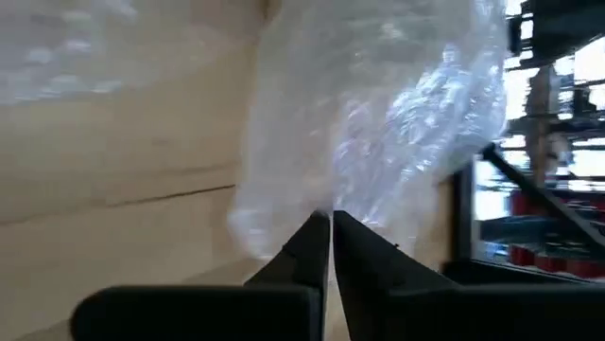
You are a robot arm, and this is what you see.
(1) At what distance from the camera does the surface at x=51, y=35 appear?
(A) 68 mm (B) 118 mm
Solution: (B) 118 mm
(2) what is distance of the surface at x=43, y=266 to the camera
(A) 39 mm (B) 22 mm (C) 68 mm (D) 119 mm
Solution: (D) 119 mm
(3) For this image, determine the depth of the surface at x=44, y=275.
(A) 223 mm (B) 64 mm (C) 119 mm (D) 34 mm
Solution: (C) 119 mm
(4) Please report the distance between the lens and the surface at x=80, y=165.
(A) 127 mm (B) 263 mm (C) 544 mm (D) 1127 mm
Solution: (A) 127 mm
